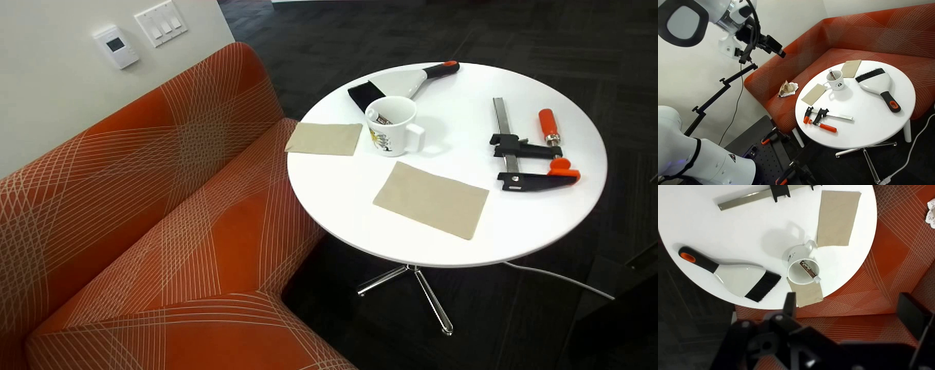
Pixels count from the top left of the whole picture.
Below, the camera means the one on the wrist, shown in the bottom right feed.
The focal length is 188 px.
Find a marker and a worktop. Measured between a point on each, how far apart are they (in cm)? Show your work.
Marker: pixel (808, 268), depth ≈ 54.7 cm
Worktop: pixel (740, 234), depth ≈ 51.8 cm
Offset across the image ≈ 21.1 cm
Depth offset = 54.7 - 51.8 = 2.9 cm
Straight-line distance = √(offset across the image² + depth offset²) = √(21.1² + 2.9²) = 21.3 cm
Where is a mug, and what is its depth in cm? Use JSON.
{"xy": [797, 256], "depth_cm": 51.5}
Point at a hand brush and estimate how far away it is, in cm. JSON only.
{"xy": [740, 277], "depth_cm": 58.9}
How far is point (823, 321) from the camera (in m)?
1.284
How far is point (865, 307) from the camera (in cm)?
133.5
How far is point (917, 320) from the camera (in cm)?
13.1
